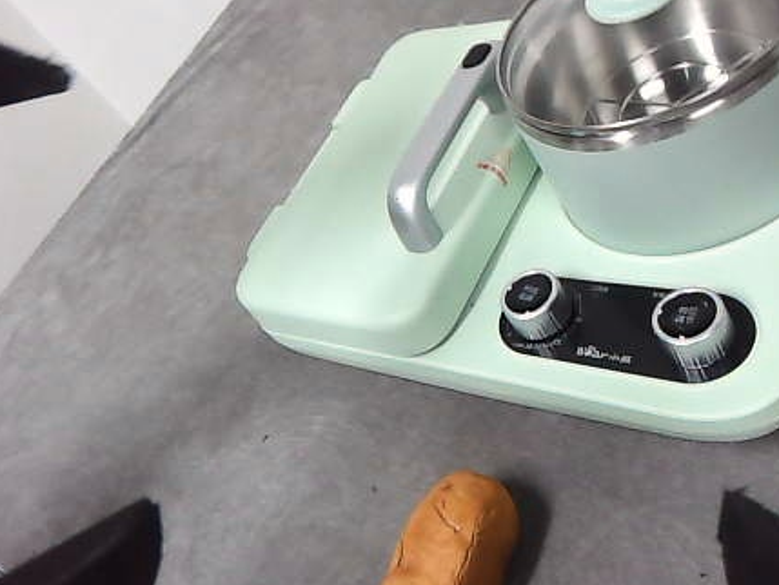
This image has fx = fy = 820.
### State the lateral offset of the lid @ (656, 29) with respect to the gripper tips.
102 millimetres to the right.

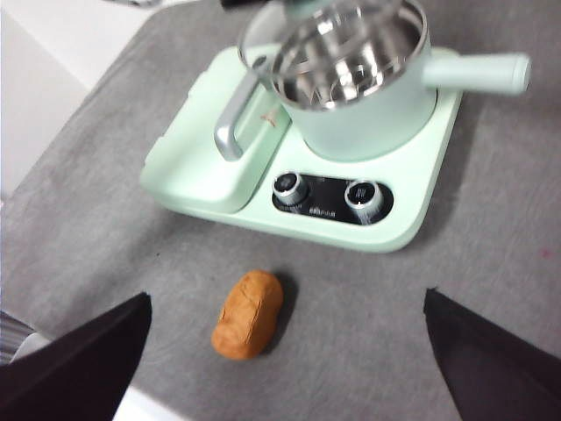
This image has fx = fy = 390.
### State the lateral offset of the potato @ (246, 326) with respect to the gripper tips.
39 millimetres to the left.

